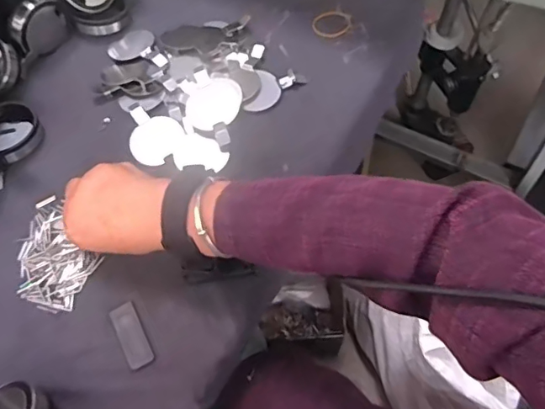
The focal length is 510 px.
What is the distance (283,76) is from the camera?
563mm

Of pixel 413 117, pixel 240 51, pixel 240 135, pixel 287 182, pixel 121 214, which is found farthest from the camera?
pixel 413 117

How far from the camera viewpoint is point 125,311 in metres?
0.44

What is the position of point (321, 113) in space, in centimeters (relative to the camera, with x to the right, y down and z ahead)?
(5.2, -9.7, 54.5)

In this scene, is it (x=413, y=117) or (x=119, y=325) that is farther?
(x=413, y=117)

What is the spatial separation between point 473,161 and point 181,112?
566 millimetres

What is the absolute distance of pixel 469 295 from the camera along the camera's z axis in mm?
265

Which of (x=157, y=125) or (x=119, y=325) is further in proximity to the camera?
(x=157, y=125)

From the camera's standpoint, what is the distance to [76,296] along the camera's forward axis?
0.45 meters

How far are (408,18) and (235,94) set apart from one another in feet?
0.78

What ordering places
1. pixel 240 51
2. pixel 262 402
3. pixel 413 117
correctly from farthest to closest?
pixel 413 117 → pixel 240 51 → pixel 262 402

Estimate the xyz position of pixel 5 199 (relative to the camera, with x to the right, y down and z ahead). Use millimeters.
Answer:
(-266, -5, 509)

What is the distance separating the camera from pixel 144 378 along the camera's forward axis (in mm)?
414

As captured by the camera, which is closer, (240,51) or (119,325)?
(119,325)

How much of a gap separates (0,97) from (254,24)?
29.7 cm

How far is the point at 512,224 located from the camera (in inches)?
11.22

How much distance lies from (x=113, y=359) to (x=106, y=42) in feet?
1.27

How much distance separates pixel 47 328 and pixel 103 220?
0.365 feet

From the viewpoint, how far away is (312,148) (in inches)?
20.65

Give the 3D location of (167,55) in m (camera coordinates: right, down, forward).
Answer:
(-0.120, -0.171, 0.586)

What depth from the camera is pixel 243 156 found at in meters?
0.52

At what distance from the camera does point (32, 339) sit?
1.415ft

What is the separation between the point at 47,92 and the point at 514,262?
1.668ft
